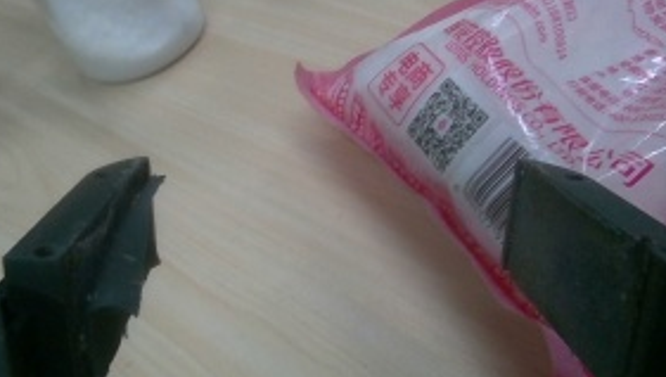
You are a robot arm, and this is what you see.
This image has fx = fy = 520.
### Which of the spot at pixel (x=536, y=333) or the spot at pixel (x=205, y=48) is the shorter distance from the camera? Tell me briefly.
The spot at pixel (x=536, y=333) is the nearer one.

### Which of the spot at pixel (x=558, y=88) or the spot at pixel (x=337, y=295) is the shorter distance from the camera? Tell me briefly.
The spot at pixel (x=558, y=88) is the nearer one.

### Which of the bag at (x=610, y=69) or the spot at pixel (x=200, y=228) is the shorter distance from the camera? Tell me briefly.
The bag at (x=610, y=69) is the nearer one.

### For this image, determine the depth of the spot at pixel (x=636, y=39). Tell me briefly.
16.0 centimetres from the camera.

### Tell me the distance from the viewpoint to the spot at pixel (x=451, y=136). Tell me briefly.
It's 14.8 centimetres away.

